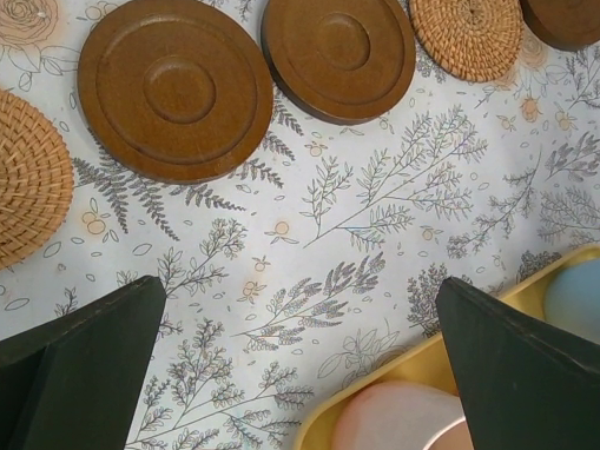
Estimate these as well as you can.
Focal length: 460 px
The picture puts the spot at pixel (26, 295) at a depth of 23.7 centimetres.
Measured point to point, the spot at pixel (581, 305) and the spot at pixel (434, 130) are 16.1 centimetres apart.
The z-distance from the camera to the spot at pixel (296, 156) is 29.4 centimetres.
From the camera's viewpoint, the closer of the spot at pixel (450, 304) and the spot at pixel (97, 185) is the spot at pixel (450, 304).
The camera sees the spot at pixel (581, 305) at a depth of 31.3 centimetres.
